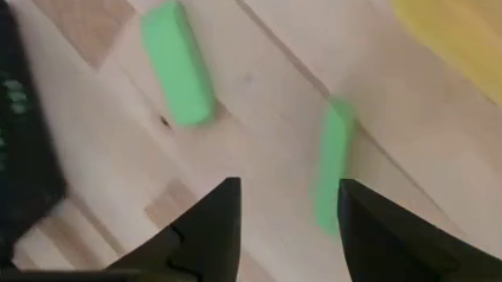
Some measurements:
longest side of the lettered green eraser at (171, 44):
2.4 in.
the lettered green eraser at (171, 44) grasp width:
0.9 in.
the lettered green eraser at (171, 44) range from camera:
7.1 in.
